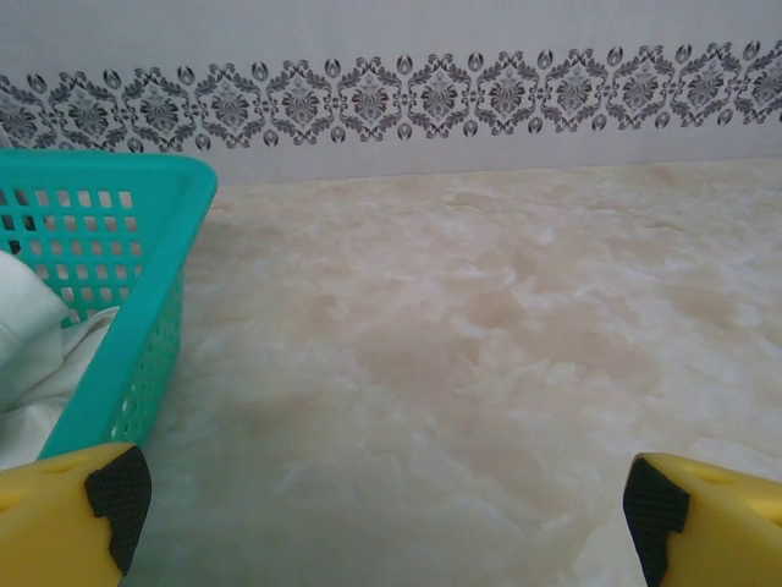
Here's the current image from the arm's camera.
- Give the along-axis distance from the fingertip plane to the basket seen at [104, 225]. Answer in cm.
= 17
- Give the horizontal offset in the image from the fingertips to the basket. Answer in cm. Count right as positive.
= -15
